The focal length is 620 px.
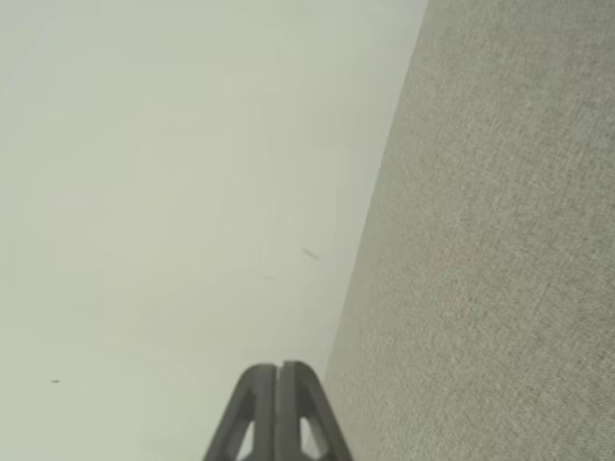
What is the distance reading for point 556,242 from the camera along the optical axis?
0.23 metres

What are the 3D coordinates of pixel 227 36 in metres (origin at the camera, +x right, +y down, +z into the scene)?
(-0.058, -0.137, 0.486)

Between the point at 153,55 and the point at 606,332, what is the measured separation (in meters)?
0.39

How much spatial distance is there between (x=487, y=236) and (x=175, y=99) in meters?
0.29

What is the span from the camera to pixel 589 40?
0.24m

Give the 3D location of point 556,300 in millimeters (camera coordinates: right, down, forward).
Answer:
(88, 24, 219)

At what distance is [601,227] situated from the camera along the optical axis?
0.681ft

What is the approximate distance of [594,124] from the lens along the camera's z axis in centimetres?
22.6

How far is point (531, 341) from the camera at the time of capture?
227 mm

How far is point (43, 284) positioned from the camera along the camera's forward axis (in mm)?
505

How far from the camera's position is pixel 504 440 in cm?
22.7

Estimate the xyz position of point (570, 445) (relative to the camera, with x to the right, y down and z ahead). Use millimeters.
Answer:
(87, 69, 193)

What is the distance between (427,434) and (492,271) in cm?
8.6

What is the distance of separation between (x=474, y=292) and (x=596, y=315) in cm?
8.0

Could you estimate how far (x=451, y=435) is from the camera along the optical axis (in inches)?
10.50

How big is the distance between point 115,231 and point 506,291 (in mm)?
345

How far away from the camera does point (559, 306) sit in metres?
0.22
